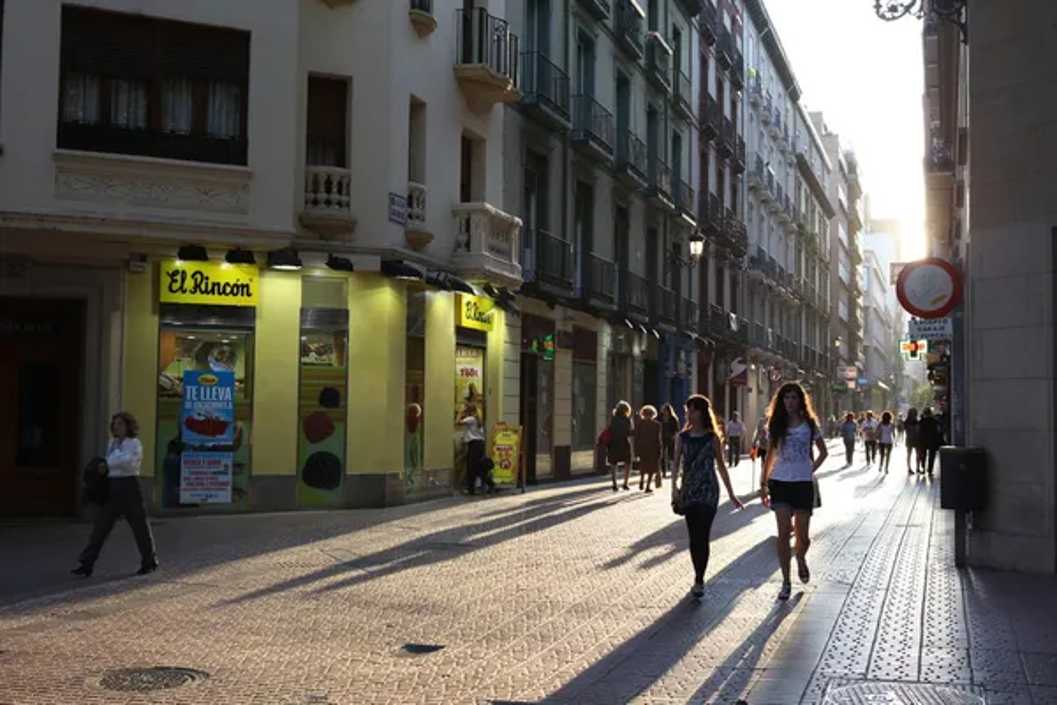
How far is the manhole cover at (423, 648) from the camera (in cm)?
831.6
